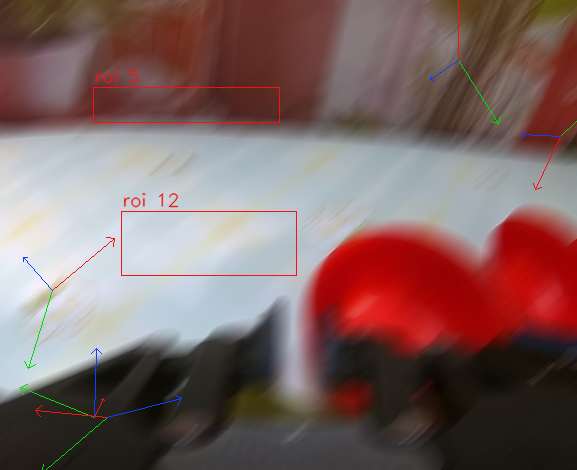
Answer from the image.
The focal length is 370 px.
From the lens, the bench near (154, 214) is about 24.7 cm away.
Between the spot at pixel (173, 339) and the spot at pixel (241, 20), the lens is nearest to the spot at pixel (173, 339).
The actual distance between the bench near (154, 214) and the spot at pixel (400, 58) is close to 29.0 cm.
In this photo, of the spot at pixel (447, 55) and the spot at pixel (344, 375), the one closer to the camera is the spot at pixel (344, 375).
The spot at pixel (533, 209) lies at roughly 31.9 cm from the camera.
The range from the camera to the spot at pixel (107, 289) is 20.3 cm.
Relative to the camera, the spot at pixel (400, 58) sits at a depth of 35.6 cm.
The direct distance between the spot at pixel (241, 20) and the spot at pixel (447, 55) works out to 21.9 cm.
